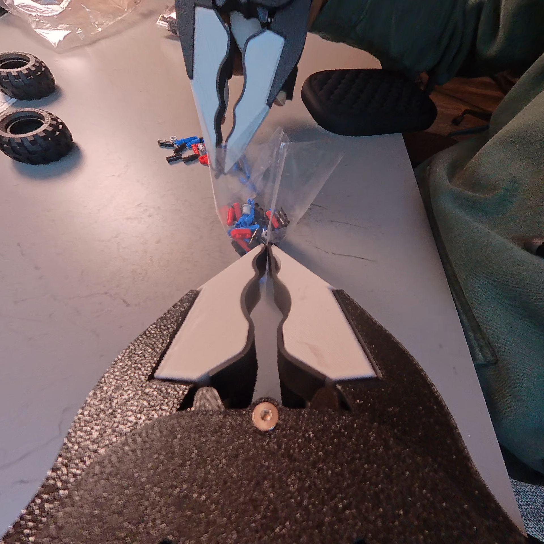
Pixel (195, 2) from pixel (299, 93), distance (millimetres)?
Roughly 202 mm.
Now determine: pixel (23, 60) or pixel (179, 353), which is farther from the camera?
Pixel (23, 60).
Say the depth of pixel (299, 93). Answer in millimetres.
Roughly 323 mm.
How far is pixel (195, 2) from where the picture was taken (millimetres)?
Roughly 156 mm.
